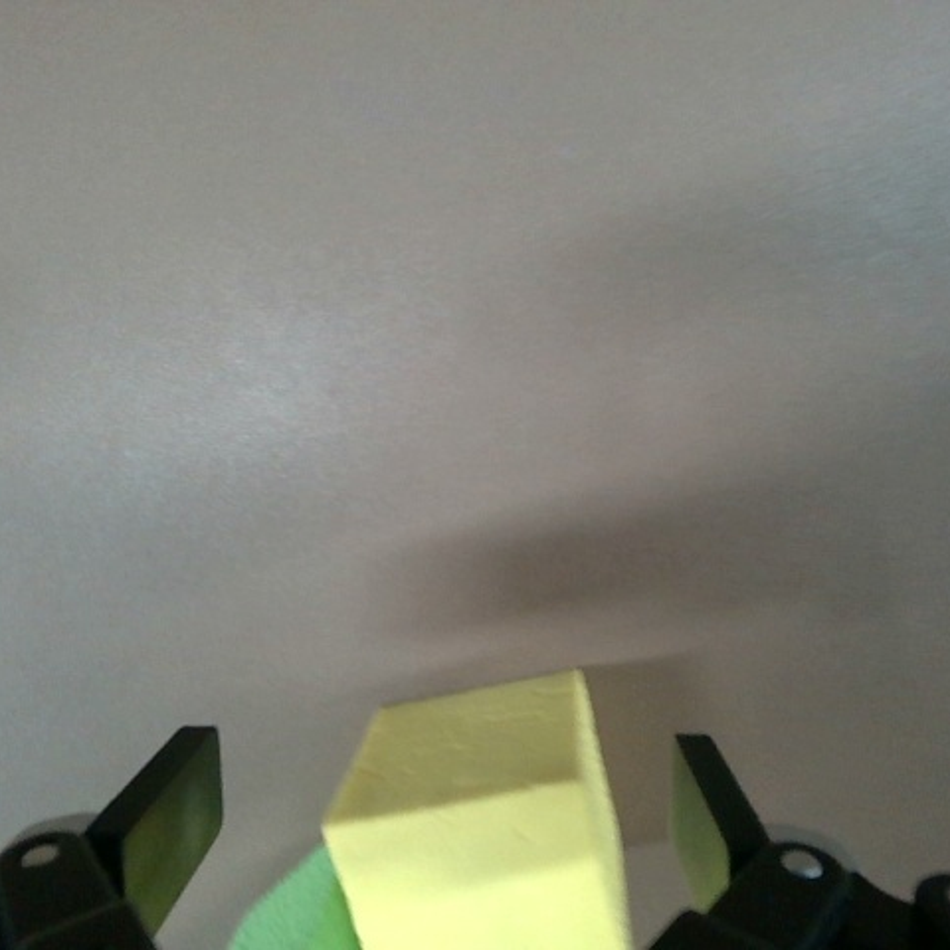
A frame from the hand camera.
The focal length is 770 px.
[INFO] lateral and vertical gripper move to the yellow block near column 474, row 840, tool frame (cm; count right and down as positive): 0.5, 2.2
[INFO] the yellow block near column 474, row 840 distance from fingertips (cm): 2.6
